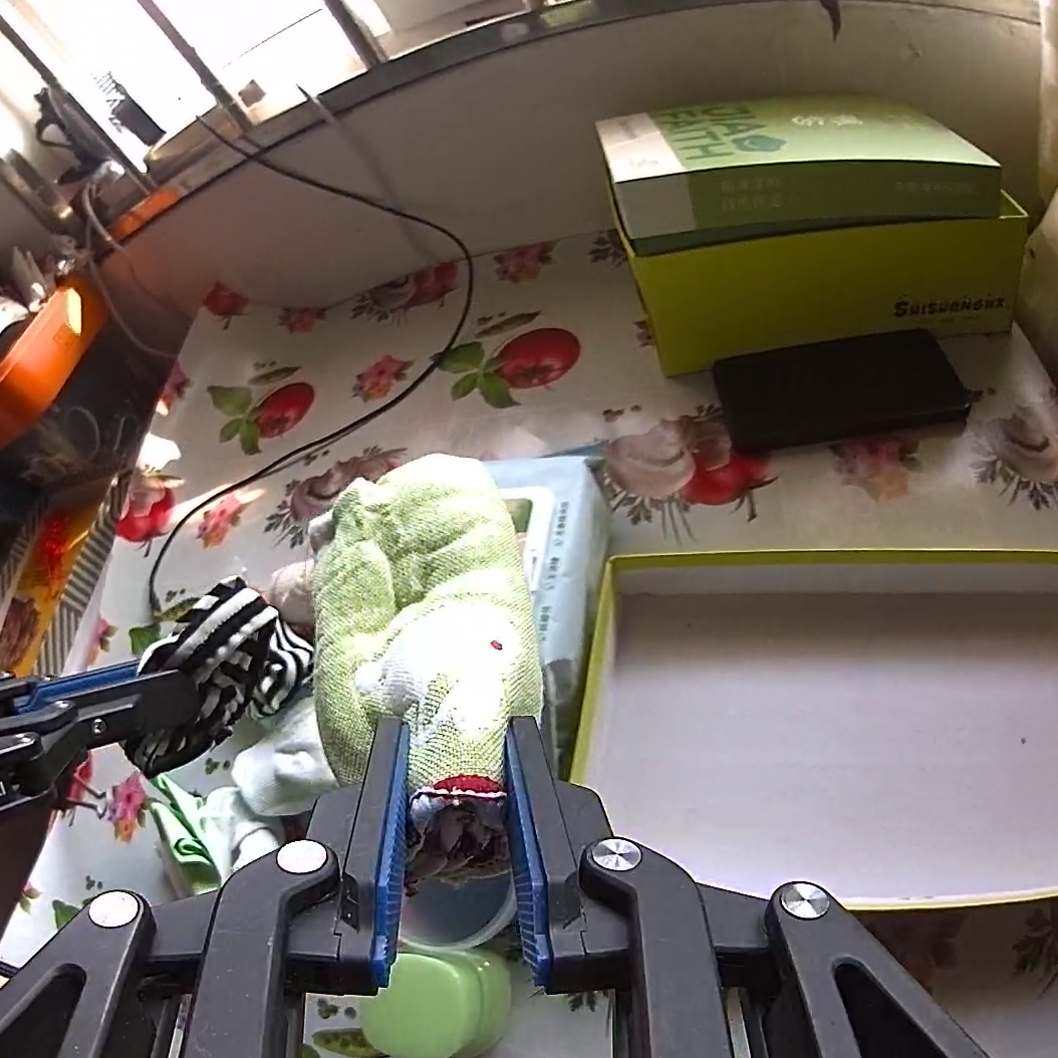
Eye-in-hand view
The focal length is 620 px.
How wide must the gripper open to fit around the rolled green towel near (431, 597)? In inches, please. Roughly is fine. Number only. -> 2
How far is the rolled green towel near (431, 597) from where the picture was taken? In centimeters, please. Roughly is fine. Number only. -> 14
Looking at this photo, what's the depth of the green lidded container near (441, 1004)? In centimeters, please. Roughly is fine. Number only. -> 20
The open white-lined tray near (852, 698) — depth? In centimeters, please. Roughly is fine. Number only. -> 24
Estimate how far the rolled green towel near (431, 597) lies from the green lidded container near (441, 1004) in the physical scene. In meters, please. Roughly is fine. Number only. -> 0.17
